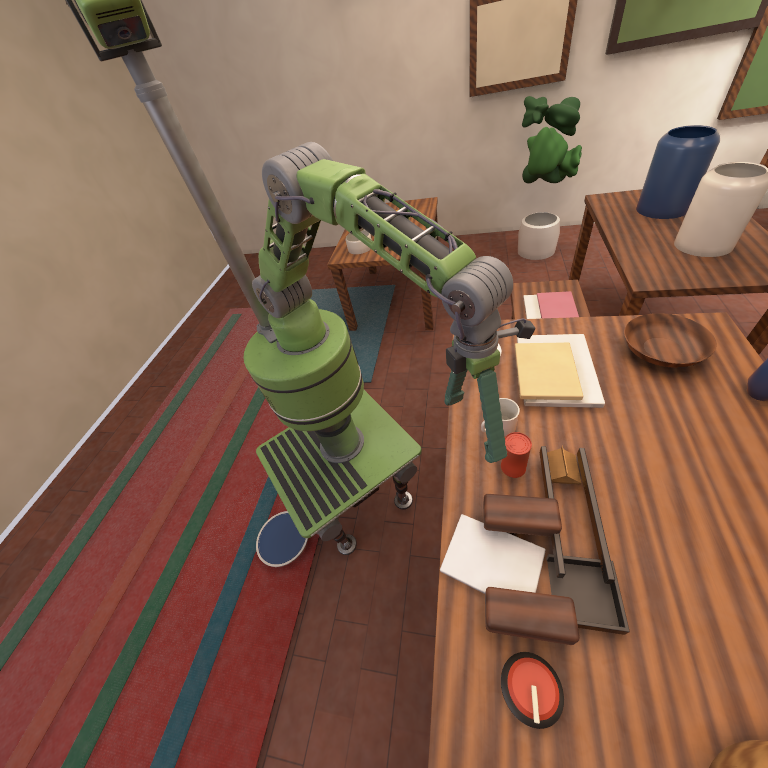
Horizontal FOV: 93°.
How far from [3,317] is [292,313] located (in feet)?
7.761

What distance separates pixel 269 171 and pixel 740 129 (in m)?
3.992

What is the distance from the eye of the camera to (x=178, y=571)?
1.825 metres

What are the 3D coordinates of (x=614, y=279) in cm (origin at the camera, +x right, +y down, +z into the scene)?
(181.3, -82.2, 283.1)

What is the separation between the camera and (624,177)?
10.269 ft

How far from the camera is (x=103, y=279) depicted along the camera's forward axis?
279.3 centimetres

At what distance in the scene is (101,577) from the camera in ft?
6.173

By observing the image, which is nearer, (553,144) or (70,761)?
(70,761)

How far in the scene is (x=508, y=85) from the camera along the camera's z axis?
2.773 meters

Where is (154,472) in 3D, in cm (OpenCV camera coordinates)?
(-146.1, 56.3, 229.2)

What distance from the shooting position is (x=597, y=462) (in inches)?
40.84

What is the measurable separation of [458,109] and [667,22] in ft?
4.615

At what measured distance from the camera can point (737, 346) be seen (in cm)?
122.7

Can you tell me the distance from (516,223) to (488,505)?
3418 millimetres

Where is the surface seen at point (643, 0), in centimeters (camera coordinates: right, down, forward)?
(169.6, -250.7, 235.3)

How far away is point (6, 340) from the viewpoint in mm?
2212

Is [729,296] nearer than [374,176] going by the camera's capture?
Yes

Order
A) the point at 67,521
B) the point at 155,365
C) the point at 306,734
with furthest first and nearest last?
the point at 155,365 > the point at 67,521 > the point at 306,734

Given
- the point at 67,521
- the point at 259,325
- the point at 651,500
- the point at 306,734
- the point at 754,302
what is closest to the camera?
the point at 651,500

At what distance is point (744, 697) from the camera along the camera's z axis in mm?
682

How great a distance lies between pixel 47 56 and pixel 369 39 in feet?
7.256

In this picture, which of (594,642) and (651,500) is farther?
(651,500)

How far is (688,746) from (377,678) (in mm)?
1090
